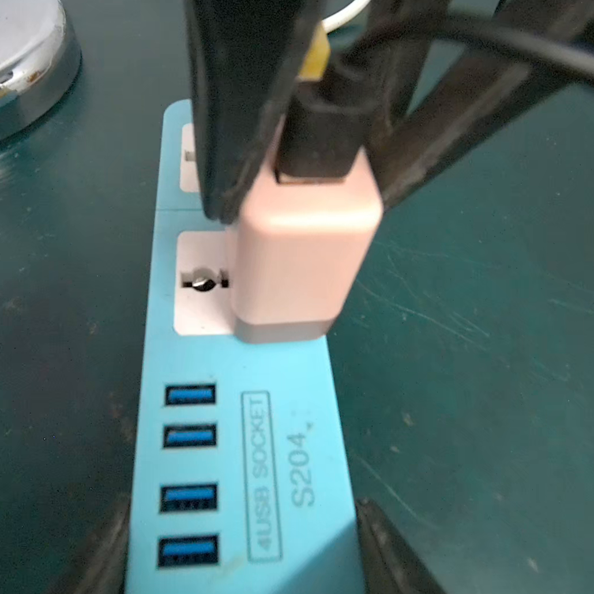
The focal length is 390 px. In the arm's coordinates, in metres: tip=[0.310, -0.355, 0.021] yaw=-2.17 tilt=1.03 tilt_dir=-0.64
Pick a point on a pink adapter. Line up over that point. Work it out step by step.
Pink adapter: at (297, 266)
Going straight down, the gripper lands at: (247, 524)
Offset right in the picture: about 0.007 m
Offset up in the picture: about 0.039 m
Picture right, in the arm's axes = (cos(yaw), sin(yaw)) = (cos(-2.17), sin(-2.17)) = (-0.564, -0.826)
Picture up, in the arm's axes = (-sin(yaw), cos(yaw)) = (0.826, -0.564)
Move = offset right * picture right + offset up * picture up = 0.007 * (-0.564, -0.826) + 0.039 * (0.826, -0.564) = (0.028, -0.028) m
Goal = tip + move = (0.310, -0.355) + (0.028, -0.028) = (0.338, -0.383) m
Length of the move = sqrt(0.028^2 + (-0.028)^2) = 0.040 m
Lined up before moving (within 0.02 m)? 0.040 >= 0.02, so no
